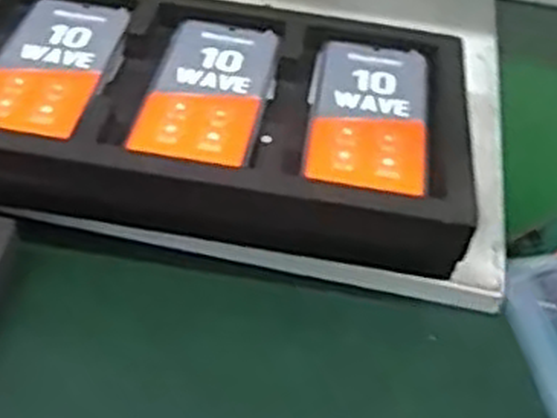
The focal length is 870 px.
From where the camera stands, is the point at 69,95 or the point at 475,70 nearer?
the point at 69,95

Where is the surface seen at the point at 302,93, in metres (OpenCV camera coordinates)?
(0.017, -0.084, 0.629)

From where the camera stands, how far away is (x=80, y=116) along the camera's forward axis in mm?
559

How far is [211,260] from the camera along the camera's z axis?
1.877 feet

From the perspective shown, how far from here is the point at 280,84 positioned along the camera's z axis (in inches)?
24.91

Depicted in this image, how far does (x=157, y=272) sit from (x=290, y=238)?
0.290 ft

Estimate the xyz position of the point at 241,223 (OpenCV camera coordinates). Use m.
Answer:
(-0.023, 0.009, 0.543)

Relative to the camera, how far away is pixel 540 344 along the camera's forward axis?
545 mm

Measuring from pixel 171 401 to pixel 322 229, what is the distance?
138 millimetres

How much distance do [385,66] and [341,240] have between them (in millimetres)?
165

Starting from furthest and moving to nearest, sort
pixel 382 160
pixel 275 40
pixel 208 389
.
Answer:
pixel 275 40 > pixel 382 160 > pixel 208 389

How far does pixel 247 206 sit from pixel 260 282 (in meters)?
0.060

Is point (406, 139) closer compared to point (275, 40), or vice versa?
point (406, 139)

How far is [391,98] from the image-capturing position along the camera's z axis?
0.615 meters

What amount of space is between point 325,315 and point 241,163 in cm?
10.9

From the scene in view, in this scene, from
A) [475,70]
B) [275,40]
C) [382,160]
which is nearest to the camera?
[382,160]

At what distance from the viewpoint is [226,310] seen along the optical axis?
1.780 ft

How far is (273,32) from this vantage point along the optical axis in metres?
0.655

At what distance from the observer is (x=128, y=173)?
0.523 m

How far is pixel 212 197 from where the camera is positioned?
1.731 ft

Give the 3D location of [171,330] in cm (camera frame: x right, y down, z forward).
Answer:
(-6.5, 7.4, 52.6)

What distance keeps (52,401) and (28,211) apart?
134mm
